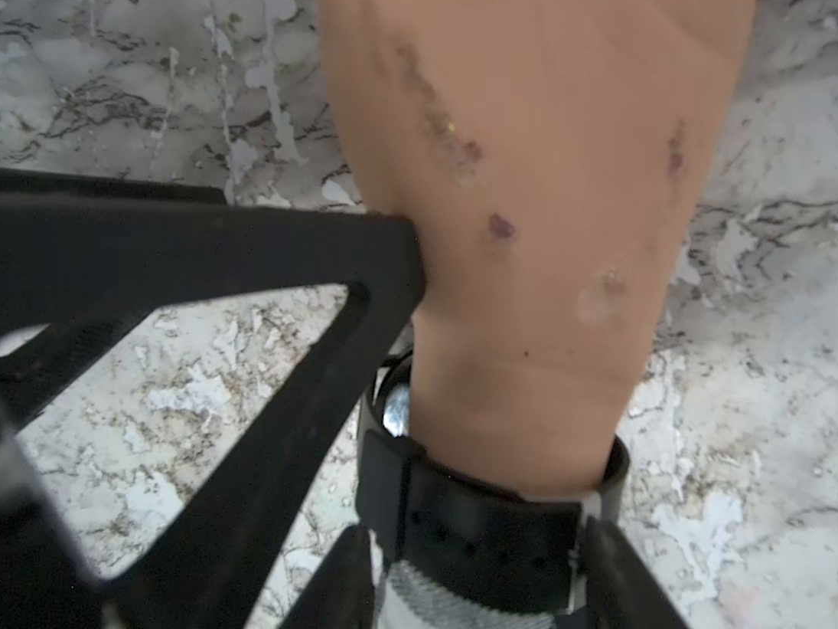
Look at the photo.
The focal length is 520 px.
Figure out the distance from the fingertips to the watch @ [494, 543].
Approx. 0.3 inches.

